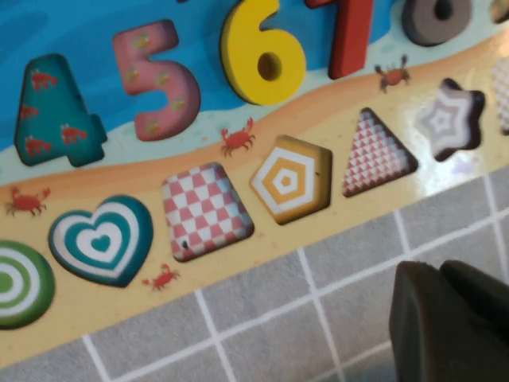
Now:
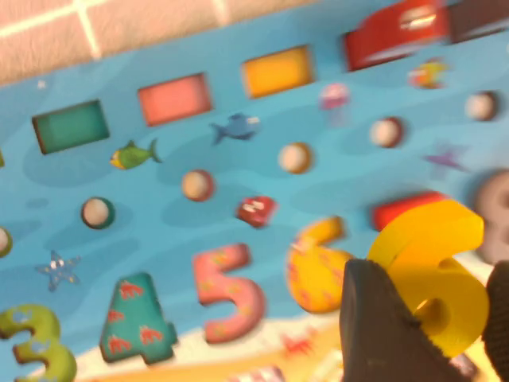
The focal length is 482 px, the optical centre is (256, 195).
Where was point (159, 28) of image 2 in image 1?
out of view
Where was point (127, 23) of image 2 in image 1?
out of view
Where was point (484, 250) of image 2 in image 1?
[421, 26]
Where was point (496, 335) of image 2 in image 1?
on the gripper
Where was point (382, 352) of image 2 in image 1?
on the gripper
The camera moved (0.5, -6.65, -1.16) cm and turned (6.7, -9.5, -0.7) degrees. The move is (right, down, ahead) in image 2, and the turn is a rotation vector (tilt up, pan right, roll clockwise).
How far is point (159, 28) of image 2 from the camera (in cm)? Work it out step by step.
In image 1: out of view, so can't triangulate
Depth ≈ 19.4 cm
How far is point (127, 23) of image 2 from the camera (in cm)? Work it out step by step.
In image 1: out of view, so can't triangulate
Depth ≈ 19.3 cm
